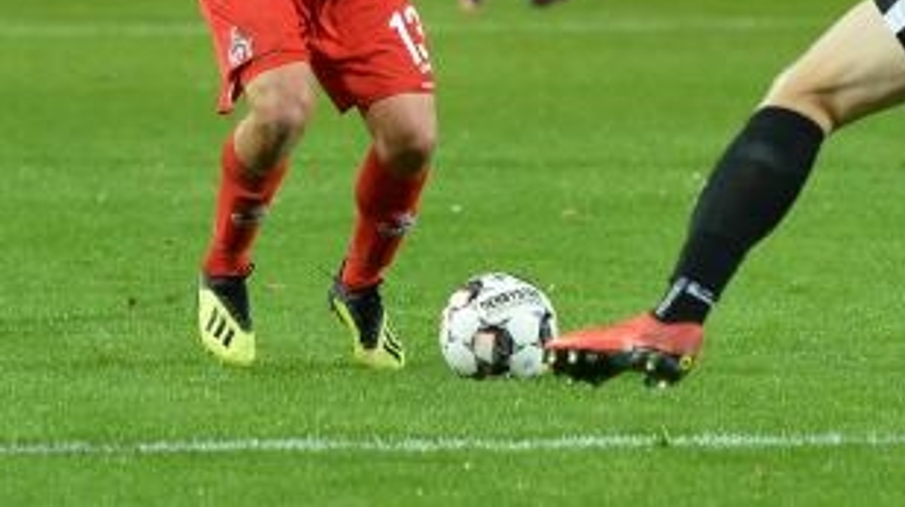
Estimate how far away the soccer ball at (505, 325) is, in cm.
1575.8
